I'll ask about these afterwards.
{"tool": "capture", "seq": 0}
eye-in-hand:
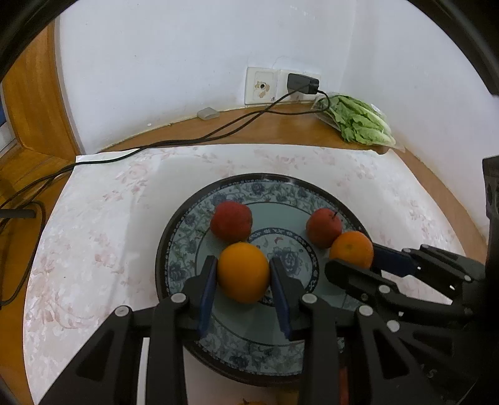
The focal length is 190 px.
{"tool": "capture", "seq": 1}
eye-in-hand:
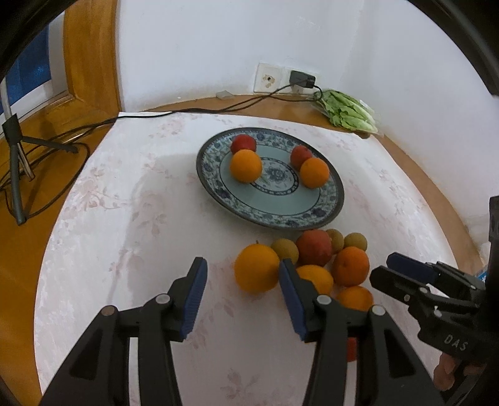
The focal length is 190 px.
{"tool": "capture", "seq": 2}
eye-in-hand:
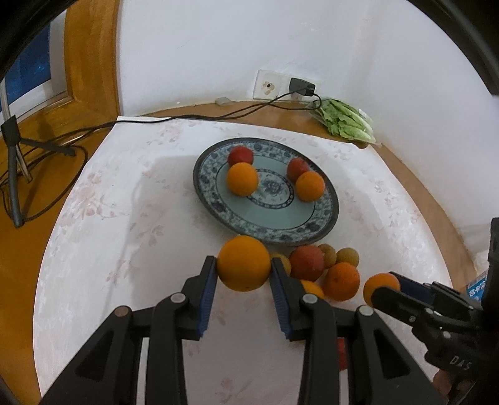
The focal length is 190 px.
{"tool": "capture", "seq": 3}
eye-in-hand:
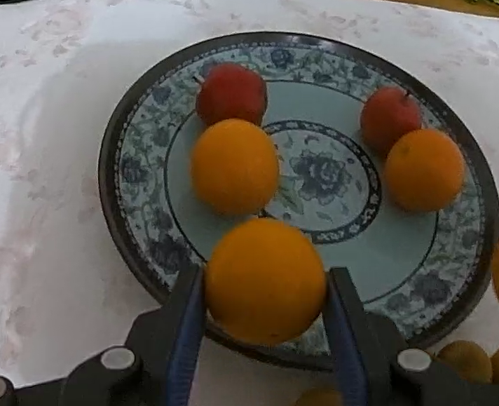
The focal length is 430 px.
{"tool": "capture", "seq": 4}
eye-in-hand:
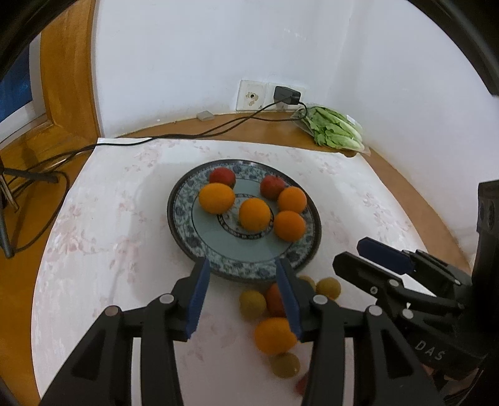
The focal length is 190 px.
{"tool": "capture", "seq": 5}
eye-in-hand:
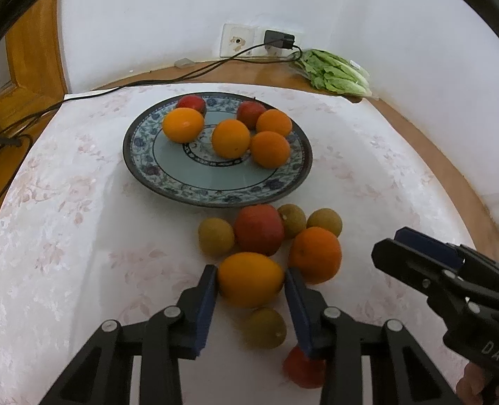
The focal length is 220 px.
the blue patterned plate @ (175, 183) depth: 0.155 m
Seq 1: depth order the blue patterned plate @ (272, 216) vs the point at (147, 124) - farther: the point at (147, 124)
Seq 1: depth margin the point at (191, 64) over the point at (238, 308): 0.173 m
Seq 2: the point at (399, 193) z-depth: 0.296 m
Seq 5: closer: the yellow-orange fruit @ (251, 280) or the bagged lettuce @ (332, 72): the yellow-orange fruit
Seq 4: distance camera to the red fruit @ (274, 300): 0.142 m
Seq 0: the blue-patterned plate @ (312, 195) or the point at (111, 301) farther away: the blue-patterned plate @ (312, 195)
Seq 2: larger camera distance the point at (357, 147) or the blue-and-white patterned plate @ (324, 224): the point at (357, 147)
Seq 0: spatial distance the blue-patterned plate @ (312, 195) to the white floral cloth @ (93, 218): 0.222 m
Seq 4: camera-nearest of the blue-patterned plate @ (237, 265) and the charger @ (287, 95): the blue-patterned plate
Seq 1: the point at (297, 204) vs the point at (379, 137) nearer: the point at (297, 204)
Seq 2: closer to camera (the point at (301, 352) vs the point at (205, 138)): the point at (301, 352)
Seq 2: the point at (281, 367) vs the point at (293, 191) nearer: the point at (281, 367)
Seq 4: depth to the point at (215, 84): 0.363 m
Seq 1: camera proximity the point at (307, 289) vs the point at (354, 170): the point at (307, 289)
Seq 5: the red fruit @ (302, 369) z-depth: 0.079 m
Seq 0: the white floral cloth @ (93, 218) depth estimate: 0.151 m
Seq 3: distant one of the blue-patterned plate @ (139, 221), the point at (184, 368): the blue-patterned plate @ (139, 221)
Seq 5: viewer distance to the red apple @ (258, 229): 0.123 m
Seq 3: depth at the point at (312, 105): 0.213 m
